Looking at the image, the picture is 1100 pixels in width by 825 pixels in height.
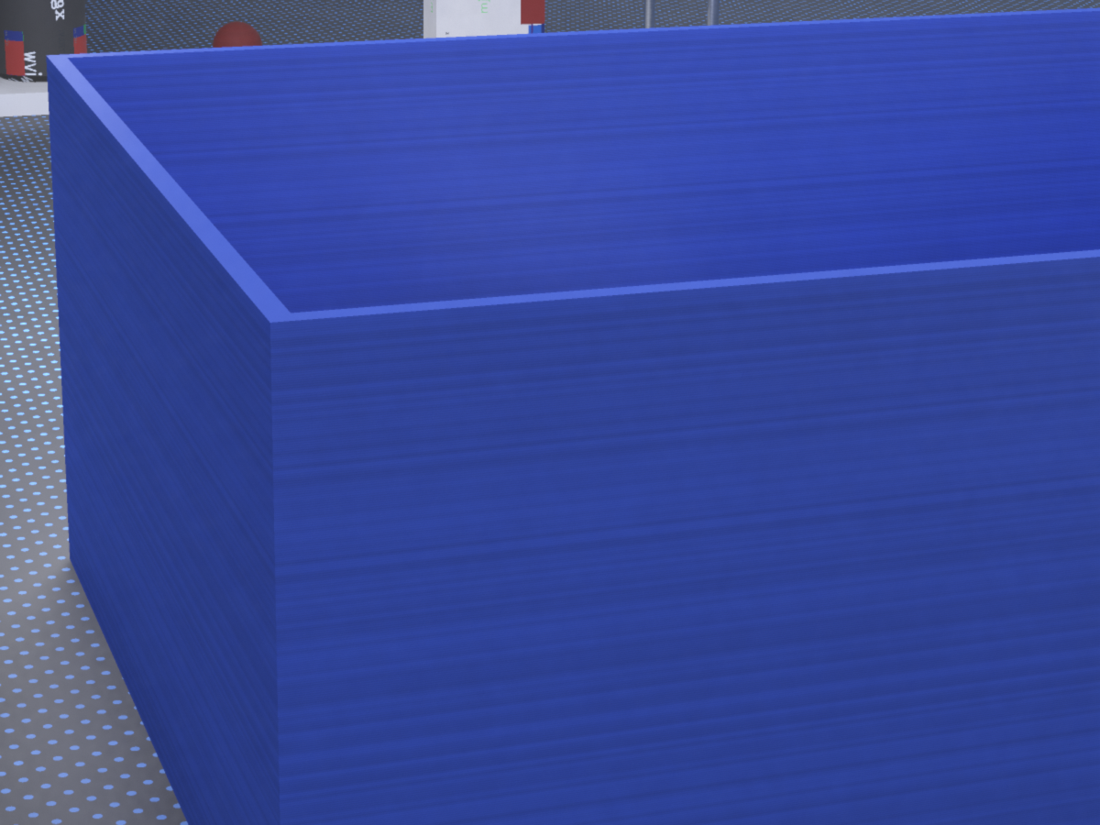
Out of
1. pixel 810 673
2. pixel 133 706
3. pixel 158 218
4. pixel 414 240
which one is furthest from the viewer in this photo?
pixel 414 240

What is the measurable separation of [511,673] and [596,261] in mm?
427

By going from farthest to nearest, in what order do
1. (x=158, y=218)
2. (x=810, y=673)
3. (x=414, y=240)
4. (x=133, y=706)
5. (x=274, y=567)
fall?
(x=414, y=240) > (x=133, y=706) > (x=158, y=218) > (x=810, y=673) > (x=274, y=567)

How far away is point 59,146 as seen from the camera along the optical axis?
1.034 m

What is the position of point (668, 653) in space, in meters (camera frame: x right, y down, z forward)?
(0.035, 0.071, 0.760)

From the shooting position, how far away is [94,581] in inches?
41.27

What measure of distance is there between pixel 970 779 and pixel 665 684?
0.115 m

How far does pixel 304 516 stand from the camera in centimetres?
70.8

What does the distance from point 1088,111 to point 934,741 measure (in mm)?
490

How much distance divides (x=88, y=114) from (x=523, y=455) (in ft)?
1.010

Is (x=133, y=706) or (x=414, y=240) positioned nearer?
(x=133, y=706)

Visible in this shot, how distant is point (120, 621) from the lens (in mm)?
991

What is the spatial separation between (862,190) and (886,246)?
3.1 cm

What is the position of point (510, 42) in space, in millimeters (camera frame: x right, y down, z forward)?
(-17, -158, 1102)

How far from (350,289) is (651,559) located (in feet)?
1.292

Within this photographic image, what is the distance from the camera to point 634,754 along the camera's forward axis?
767mm

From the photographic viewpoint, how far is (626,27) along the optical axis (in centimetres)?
240.4

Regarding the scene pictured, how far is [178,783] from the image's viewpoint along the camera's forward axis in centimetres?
89.7

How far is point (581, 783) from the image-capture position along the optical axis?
30.07 inches

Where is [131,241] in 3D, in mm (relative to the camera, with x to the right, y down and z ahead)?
(-144, -59, 888)

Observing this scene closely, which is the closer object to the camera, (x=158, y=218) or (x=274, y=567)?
(x=274, y=567)

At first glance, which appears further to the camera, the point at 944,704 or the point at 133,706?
the point at 133,706

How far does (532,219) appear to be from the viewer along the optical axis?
1130 mm
